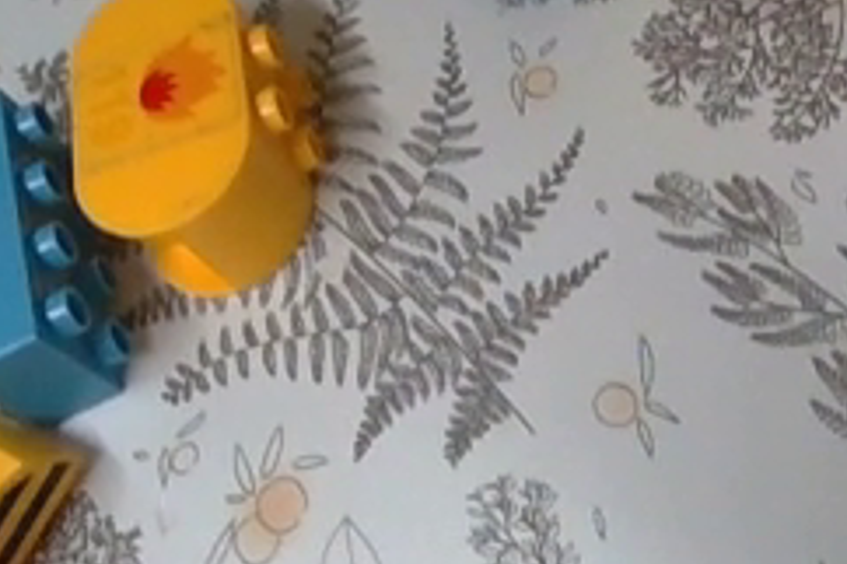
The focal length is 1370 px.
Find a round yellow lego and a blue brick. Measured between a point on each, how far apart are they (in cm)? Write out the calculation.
Round yellow lego: pixel (194, 131), depth ≈ 26.8 cm
Blue brick: pixel (29, 246), depth ≈ 26.8 cm
Offset in the image plane ≈ 4.0 cm
Depth offset = 26.8 − 26.8 = 0.0 cm
Total distance = √(offset in the image plane² + depth offset²) = √(4.0² + 0.0²) = 4.0 cm
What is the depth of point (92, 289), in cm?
28.0
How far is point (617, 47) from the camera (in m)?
0.289
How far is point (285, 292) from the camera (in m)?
0.282
